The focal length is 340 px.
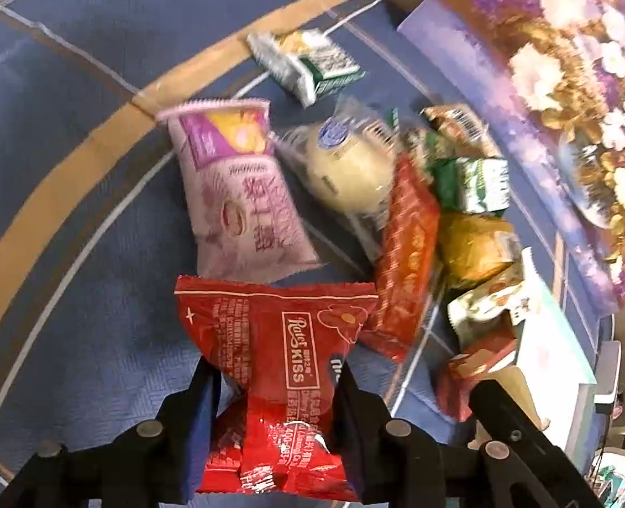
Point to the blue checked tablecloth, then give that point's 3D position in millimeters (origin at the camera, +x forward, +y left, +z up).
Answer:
(39, 187), at (130, 138, 38)

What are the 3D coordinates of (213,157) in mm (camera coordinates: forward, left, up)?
(147, 44, 45)

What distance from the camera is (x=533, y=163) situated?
36.7 cm

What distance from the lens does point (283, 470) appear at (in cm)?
8.8

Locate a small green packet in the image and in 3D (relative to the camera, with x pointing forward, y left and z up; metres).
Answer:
(309, 64), at (0.201, -0.001, 0.125)

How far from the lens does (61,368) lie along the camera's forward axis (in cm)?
11.8

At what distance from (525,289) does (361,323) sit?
183 mm

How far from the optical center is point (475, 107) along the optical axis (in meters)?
0.358

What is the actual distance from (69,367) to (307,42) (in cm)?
24.9

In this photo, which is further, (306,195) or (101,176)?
(306,195)

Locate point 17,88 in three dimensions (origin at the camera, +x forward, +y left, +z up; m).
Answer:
(0.130, 0.175, 0.109)

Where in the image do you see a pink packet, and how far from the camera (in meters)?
(243, 190), 0.147 meters

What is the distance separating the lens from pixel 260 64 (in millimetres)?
217

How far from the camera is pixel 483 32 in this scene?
0.287 meters

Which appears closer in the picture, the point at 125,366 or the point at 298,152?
the point at 125,366

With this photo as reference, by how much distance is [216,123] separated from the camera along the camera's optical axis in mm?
153

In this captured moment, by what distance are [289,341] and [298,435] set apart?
0.095 feet

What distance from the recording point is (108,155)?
153 mm

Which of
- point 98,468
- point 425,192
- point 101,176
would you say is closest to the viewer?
point 98,468

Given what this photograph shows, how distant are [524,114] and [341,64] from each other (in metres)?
0.268
